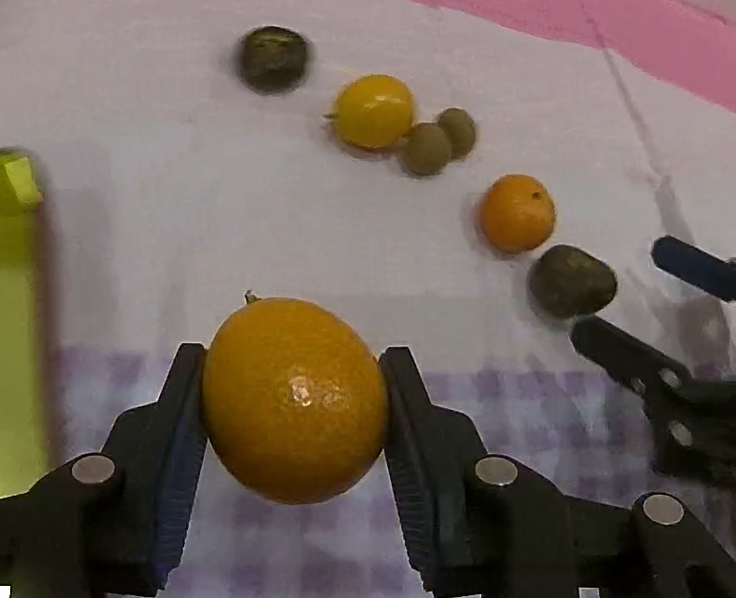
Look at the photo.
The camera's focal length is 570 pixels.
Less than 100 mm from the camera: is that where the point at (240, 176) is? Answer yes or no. no
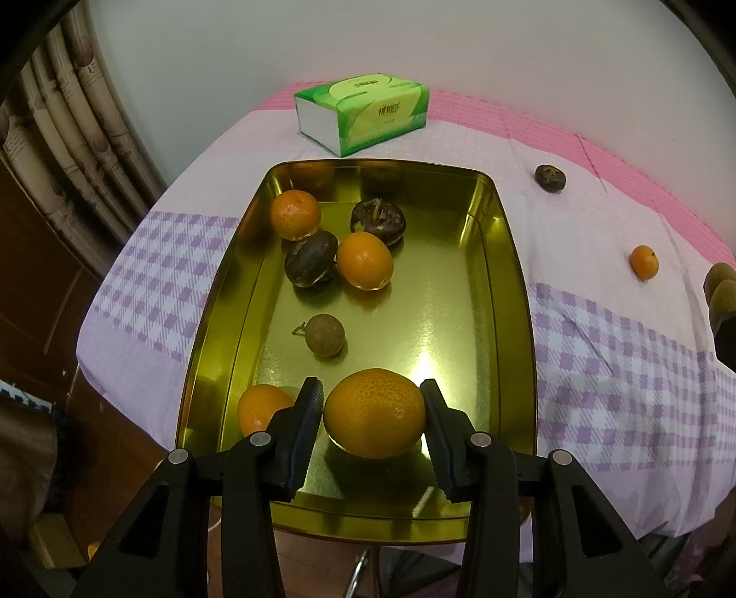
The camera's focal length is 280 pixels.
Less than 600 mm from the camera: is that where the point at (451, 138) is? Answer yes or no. yes
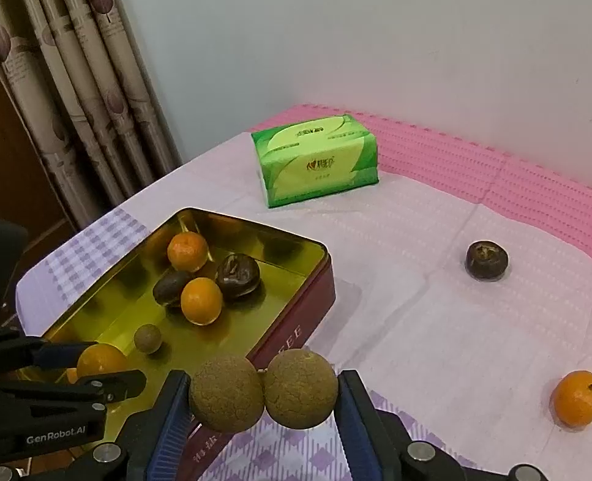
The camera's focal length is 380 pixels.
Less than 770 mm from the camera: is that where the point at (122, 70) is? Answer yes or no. no
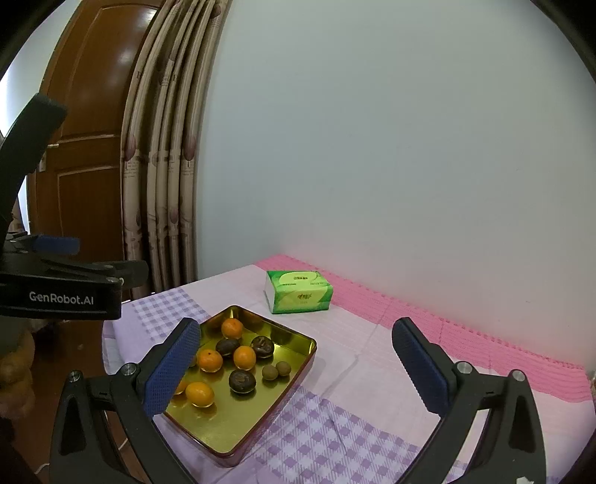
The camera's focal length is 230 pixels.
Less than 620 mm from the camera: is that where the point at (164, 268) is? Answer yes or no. no
